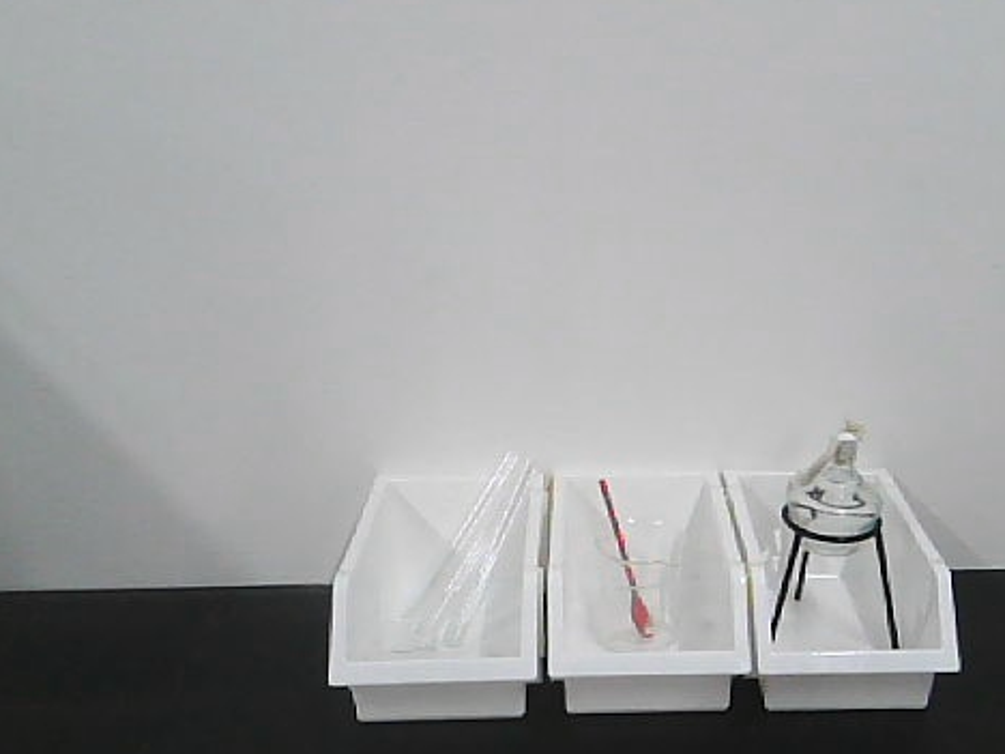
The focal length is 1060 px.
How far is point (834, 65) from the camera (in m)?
0.847
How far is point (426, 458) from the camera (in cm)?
96.7
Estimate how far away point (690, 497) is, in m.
0.984
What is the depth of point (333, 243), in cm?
88.9
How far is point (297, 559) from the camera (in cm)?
100.9
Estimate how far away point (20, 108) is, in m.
0.829
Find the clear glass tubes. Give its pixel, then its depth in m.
(475, 553), 0.972 m
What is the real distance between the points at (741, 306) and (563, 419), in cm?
18.9
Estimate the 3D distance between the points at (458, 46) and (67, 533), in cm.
57.3
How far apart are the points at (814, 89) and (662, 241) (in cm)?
17.2
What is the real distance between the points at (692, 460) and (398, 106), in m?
0.396
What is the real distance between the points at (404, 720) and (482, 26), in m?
0.545
